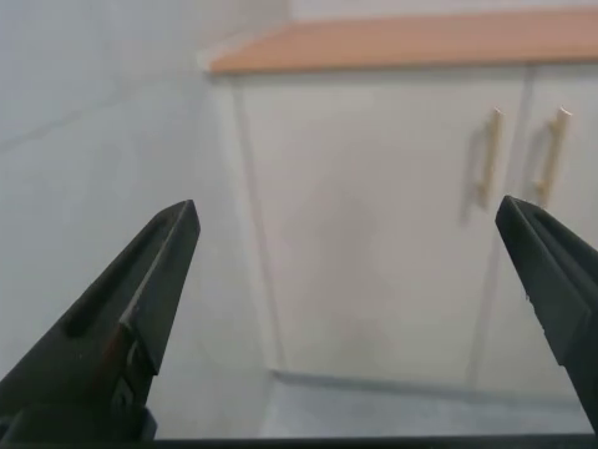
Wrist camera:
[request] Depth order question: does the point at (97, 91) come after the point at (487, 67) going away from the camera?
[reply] no
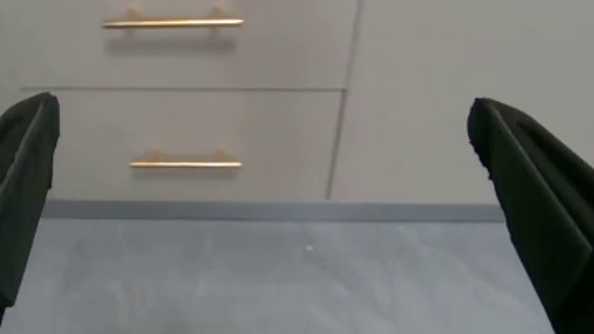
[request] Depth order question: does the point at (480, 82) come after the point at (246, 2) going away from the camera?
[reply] yes
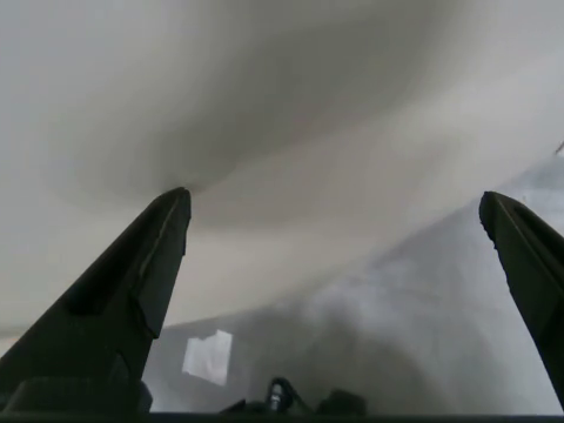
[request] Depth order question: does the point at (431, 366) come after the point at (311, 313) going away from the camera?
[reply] no
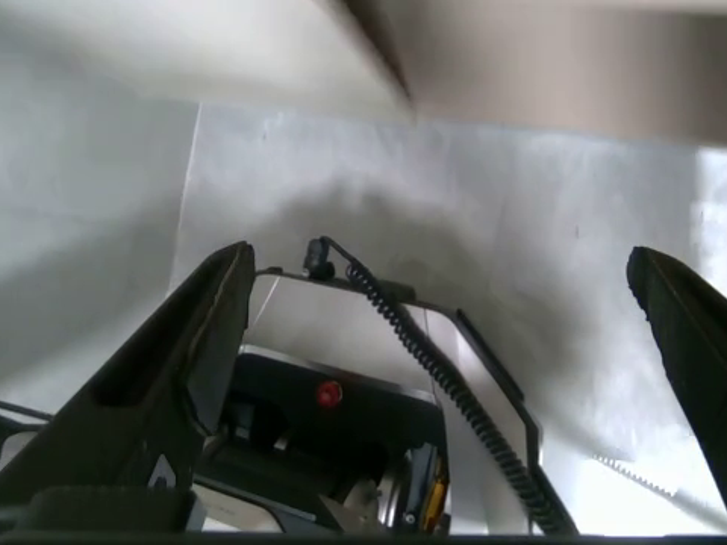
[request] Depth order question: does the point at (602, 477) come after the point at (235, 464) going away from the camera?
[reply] yes
